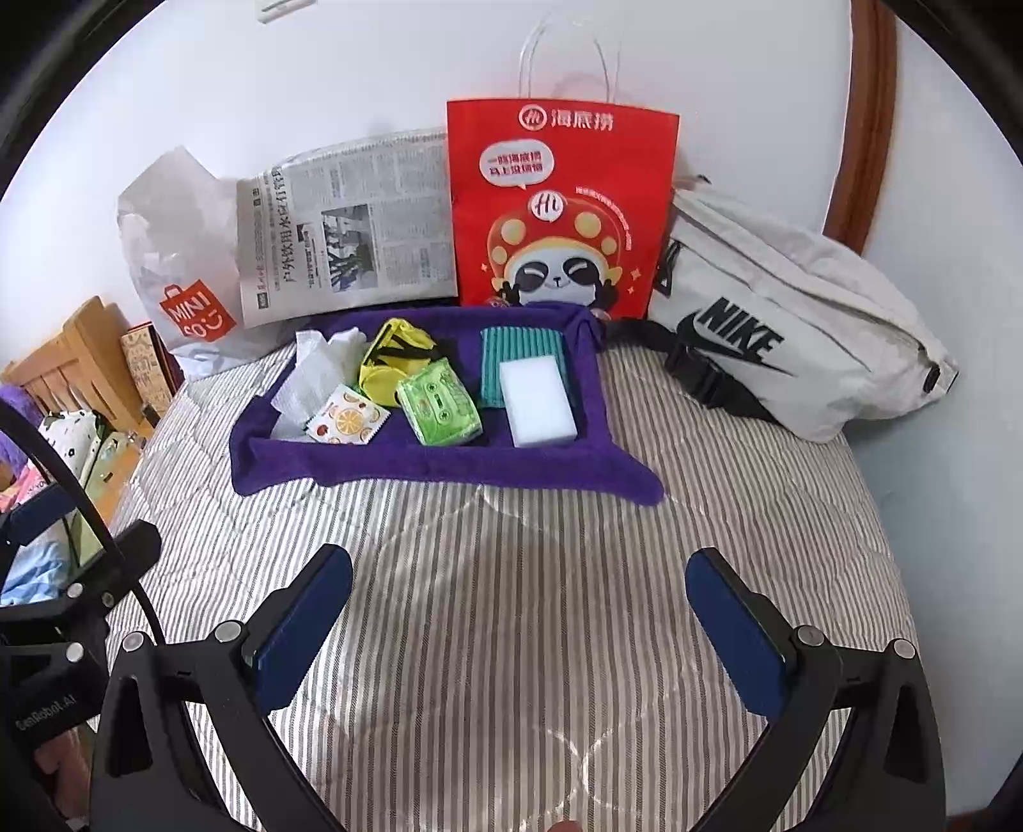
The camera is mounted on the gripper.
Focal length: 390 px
Set the gripper width for the white sponge: how wide is it?
5.3 cm
Which of these is closer to the viewer: the purple towel @ (x=591, y=463) or the teal cloth?
The purple towel
Say which is more distant from the camera: the white sponge or the yellow pouch.
The yellow pouch
Please give distance of the purple towel @ (x=591, y=463) from the white sponge @ (x=538, y=406).
6.6 cm
Can you tell how far the green tissue pack is from the camera?
32.6 cm
